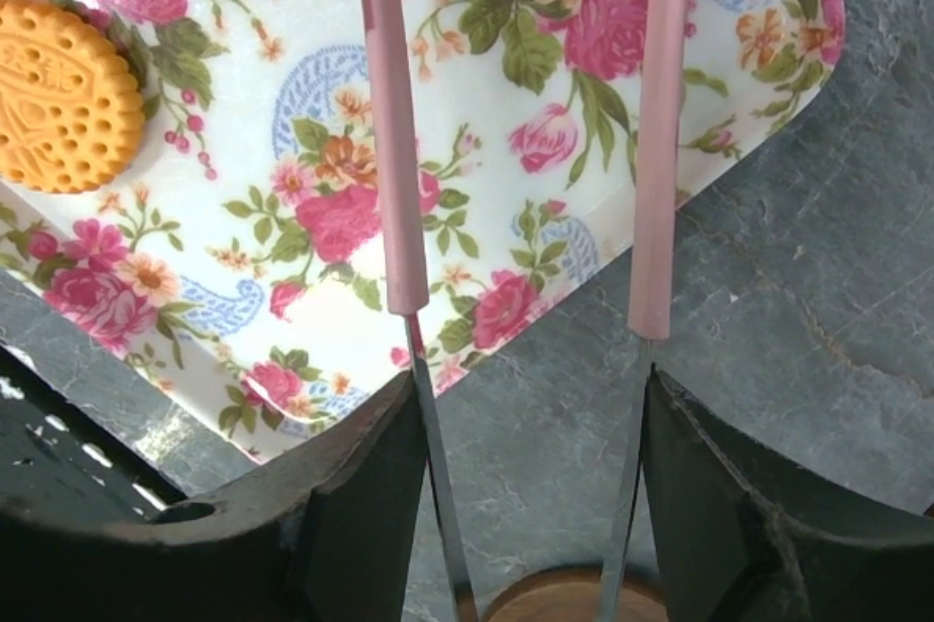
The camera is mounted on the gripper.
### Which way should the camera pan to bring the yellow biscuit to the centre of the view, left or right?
left

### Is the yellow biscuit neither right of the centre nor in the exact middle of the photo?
yes

